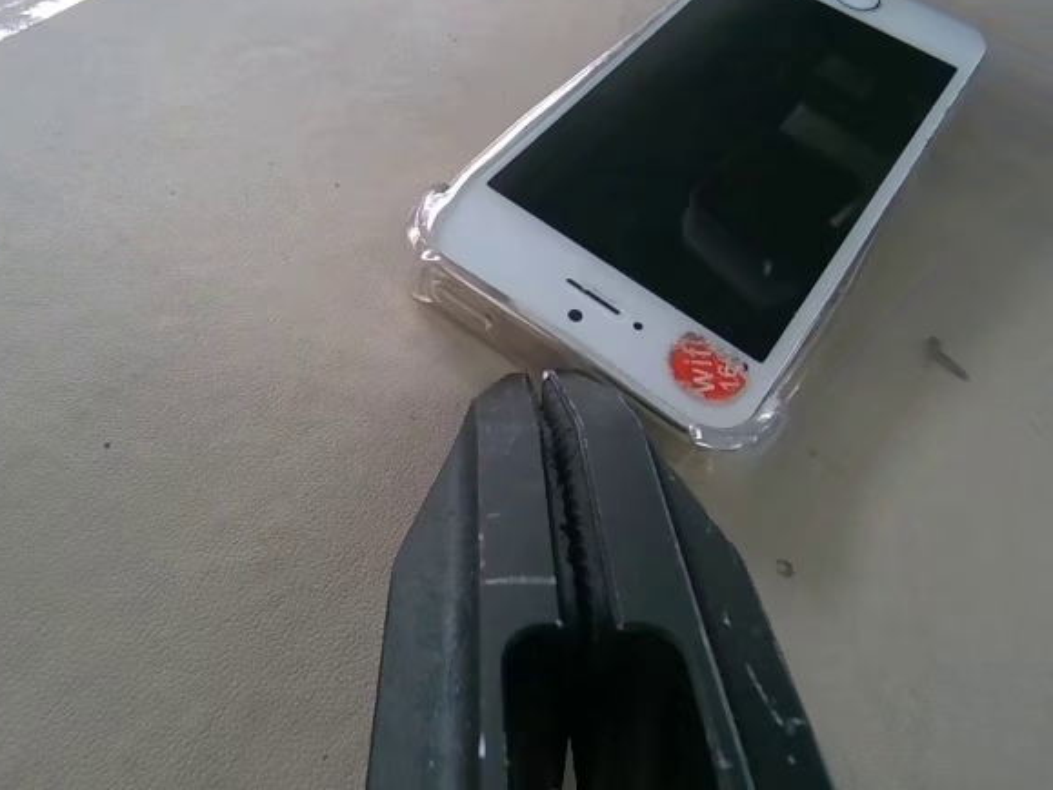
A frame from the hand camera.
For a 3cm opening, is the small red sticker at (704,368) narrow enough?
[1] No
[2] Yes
2
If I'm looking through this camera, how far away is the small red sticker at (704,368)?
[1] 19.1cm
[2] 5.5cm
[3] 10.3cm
3
